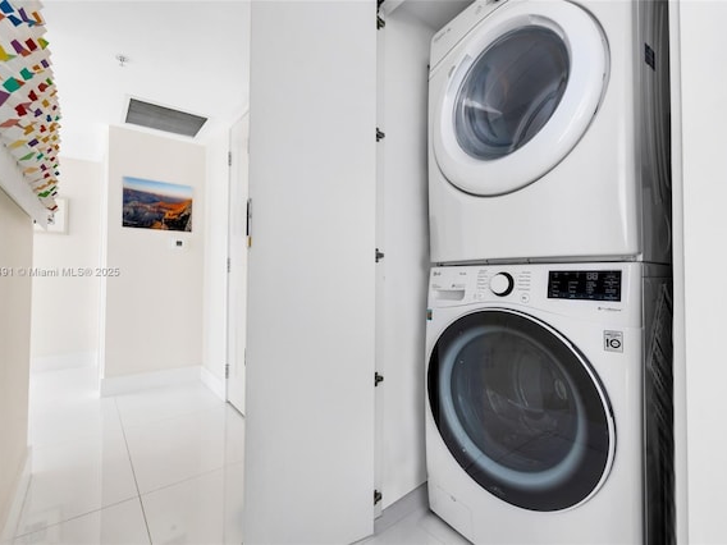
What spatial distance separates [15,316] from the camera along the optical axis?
4.13ft

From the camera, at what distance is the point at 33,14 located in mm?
855

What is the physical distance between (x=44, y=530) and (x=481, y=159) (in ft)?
6.59

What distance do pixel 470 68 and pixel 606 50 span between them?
17.2 inches

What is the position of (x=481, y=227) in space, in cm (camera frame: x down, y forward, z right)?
(-15, 112, 38)

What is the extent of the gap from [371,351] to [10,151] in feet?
3.91

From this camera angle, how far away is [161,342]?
9.82 ft

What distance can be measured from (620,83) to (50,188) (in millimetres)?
1969

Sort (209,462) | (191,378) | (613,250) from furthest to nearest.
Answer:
(191,378)
(209,462)
(613,250)

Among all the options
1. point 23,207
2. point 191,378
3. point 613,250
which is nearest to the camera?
point 613,250

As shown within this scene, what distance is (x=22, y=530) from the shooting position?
1247mm

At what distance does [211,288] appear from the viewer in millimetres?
3059

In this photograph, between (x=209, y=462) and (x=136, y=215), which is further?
(x=136, y=215)

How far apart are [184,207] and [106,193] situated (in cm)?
56

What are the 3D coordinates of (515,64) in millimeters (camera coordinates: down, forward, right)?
(-666, 1118, 486)

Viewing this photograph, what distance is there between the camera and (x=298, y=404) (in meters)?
1.05

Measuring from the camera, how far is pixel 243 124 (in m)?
2.57

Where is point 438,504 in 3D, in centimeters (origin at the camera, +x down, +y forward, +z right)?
(83, 125, 27)

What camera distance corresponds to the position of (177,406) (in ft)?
8.33

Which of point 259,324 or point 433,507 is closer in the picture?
point 259,324

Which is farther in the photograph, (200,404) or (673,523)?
(200,404)

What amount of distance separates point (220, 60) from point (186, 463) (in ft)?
7.23

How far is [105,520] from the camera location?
1.32 m
